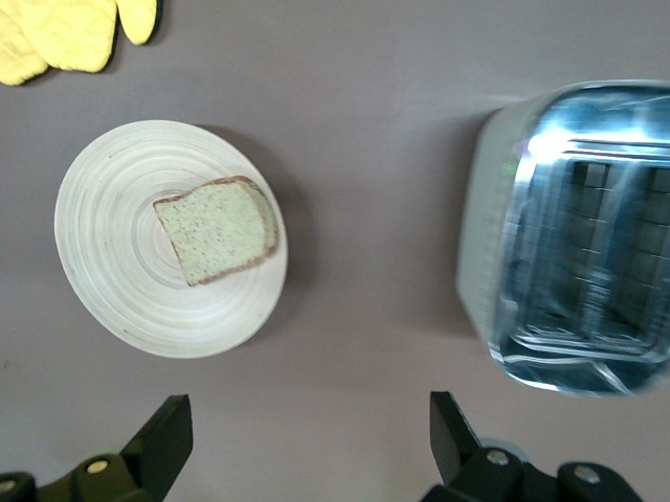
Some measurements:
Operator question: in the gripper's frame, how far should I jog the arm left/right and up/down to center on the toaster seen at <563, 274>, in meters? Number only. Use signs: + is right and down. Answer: [+0.20, -0.02]
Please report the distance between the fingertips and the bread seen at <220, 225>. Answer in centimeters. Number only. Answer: 36
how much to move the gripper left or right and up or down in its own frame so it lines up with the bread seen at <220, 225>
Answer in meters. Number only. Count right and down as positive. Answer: [-0.13, -0.05]
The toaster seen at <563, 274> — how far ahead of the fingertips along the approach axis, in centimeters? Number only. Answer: 17
